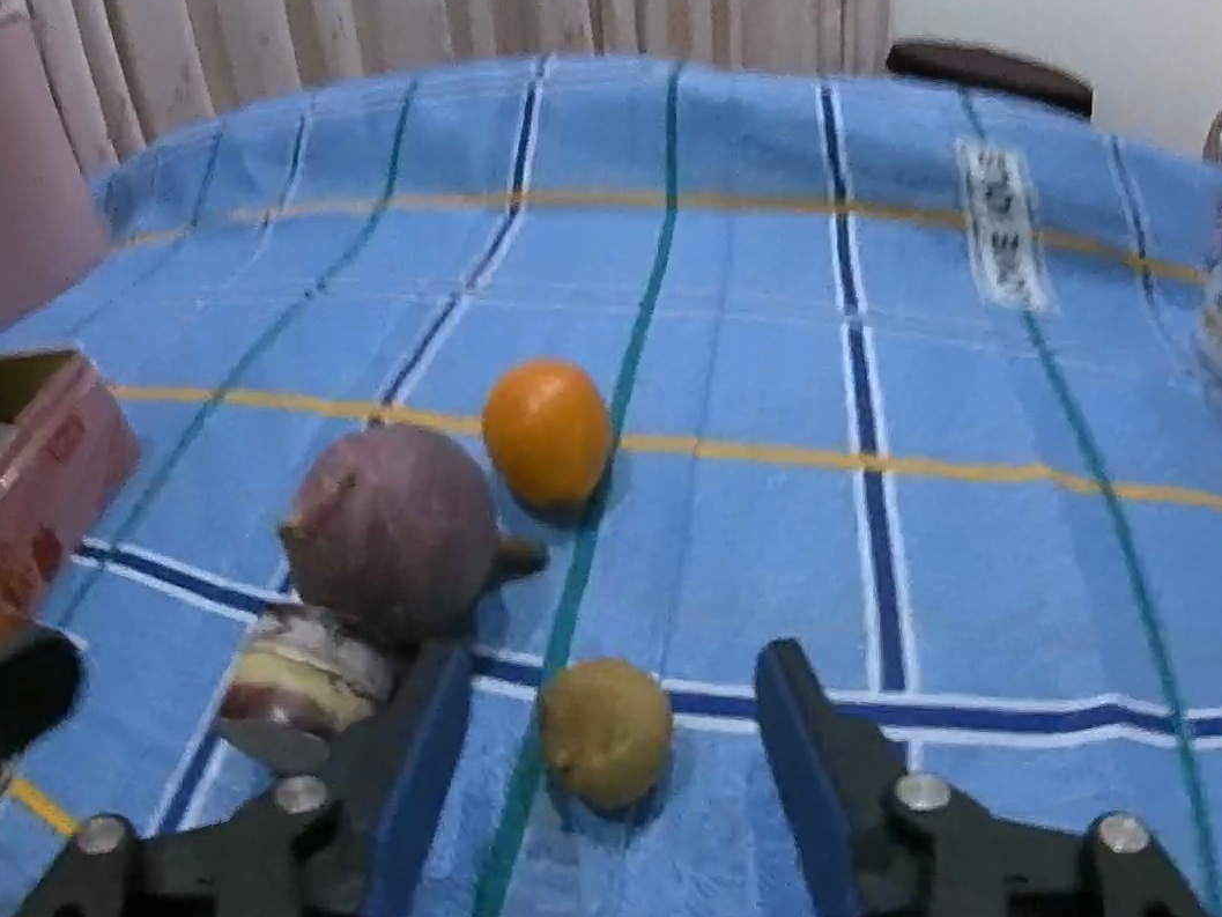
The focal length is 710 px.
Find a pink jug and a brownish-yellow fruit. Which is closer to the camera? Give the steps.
Pink jug: pixel (27, 212), depth ~ 33.2 cm
Brownish-yellow fruit: pixel (605, 718), depth ~ 12.3 cm
Compare the depths: 12.3 < 33.2
Answer: brownish-yellow fruit
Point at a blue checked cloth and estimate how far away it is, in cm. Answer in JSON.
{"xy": [1100, 583], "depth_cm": 15.1}
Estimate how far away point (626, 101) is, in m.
0.32
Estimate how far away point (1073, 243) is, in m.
0.26
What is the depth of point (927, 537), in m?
0.17
